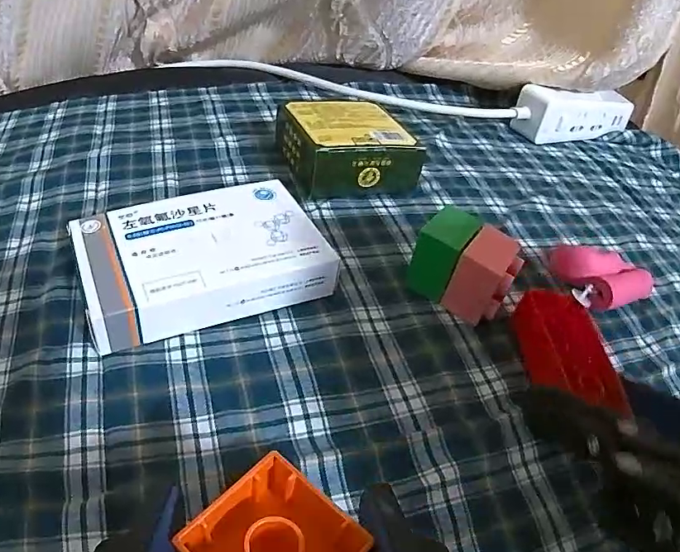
Prompt: Need depth of the spot at pixel <165, 413> from the camera.
Response: About 159 millimetres

Prompt: Depth comparison between the spot at pixel <498, 80> and the spot at pixel <346, 480>: which is farther?
Response: The spot at pixel <498, 80>

Prompt: what is distance of the spot at pixel <579, 42> to the camera
Response: About 379 millimetres

Prompt: Guess how far the spot at pixel <160, 249> is from the lens.
Response: About 191 millimetres

Prompt: How far does the spot at pixel <3, 320> lie from the point of view of this shot?
Response: About 176 millimetres

Prompt: Tell me the distance from the viewpoint to the spot at pixel <306, 551>.
Response: About 96 millimetres

